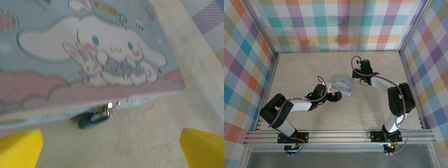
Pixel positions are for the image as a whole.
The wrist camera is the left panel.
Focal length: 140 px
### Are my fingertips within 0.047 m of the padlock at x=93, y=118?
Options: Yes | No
Yes

